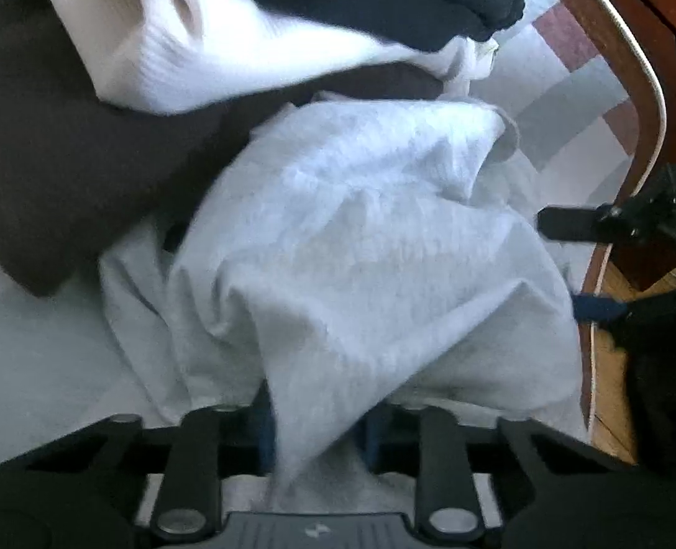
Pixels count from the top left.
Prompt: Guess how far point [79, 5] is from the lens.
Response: 13.6 centimeters

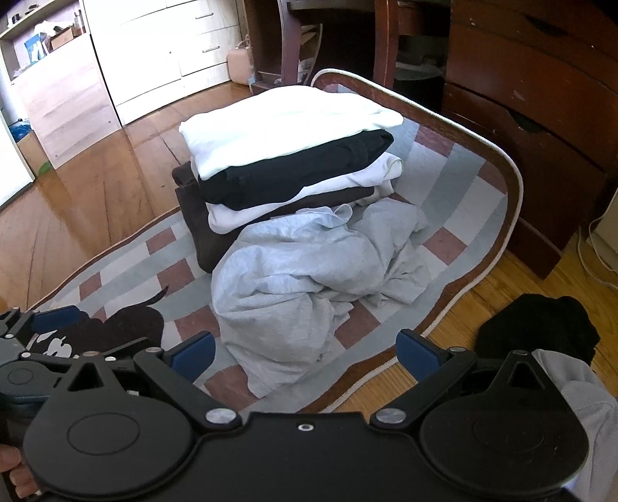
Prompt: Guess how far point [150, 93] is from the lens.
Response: 114.6 centimeters

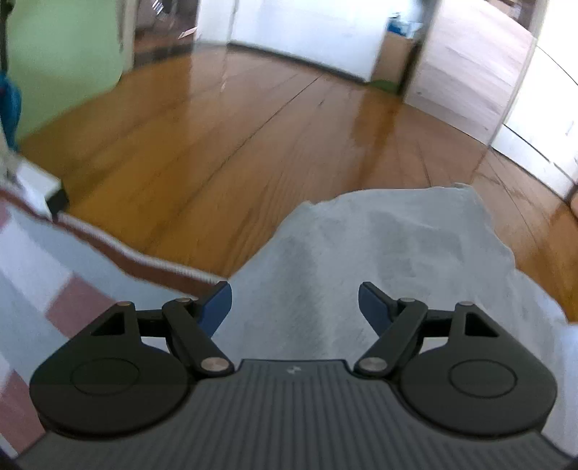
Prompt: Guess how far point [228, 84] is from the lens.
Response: 59.7 centimeters

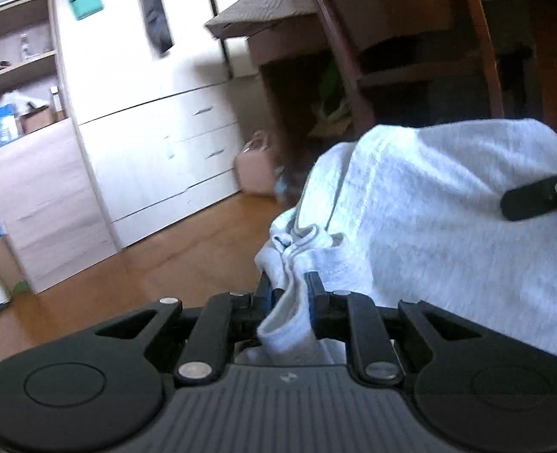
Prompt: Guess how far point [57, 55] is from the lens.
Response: 89.2 centimeters

